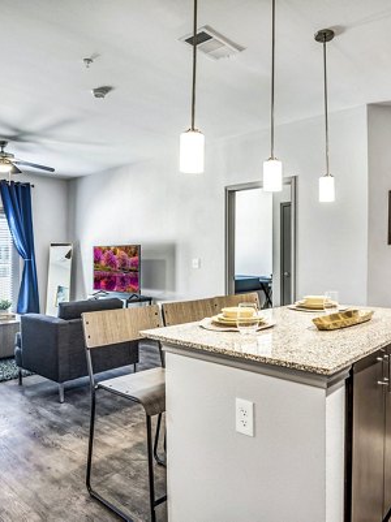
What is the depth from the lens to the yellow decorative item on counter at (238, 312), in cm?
191.2
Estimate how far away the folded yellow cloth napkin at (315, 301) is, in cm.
260.5
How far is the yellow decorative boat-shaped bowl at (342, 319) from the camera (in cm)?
199.0
